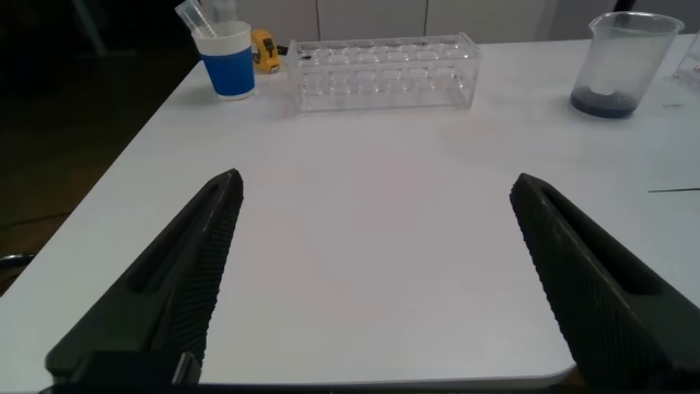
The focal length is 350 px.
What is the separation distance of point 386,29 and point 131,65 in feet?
7.401

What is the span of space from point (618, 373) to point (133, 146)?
1.592 ft

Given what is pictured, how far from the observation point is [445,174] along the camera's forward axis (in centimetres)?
36.3

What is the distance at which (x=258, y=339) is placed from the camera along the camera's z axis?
238 millimetres

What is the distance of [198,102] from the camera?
0.513 metres

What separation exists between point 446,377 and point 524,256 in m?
0.121

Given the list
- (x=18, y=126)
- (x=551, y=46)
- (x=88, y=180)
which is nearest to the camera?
(x=551, y=46)

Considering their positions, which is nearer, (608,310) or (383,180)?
(608,310)

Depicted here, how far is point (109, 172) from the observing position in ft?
1.288

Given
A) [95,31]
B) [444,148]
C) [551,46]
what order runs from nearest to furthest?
1. [444,148]
2. [551,46]
3. [95,31]

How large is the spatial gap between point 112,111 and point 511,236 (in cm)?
246.9

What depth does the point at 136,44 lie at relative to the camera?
2.972 metres

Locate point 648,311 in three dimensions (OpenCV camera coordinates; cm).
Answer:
(6.0, 2.3, 6.9)

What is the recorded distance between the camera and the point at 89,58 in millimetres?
2779

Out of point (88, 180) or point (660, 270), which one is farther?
point (88, 180)

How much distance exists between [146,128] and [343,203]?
0.302 meters

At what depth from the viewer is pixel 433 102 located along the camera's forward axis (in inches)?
18.61

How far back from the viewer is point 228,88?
50.0 cm

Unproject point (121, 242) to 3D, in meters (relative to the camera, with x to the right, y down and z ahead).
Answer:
(-0.197, 0.042, 0.312)

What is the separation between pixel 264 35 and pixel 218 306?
0.459 meters

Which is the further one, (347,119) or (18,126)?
(18,126)

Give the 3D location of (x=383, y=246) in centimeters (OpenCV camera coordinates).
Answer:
(3.3, 4.2, 29.4)

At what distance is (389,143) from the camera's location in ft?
1.346
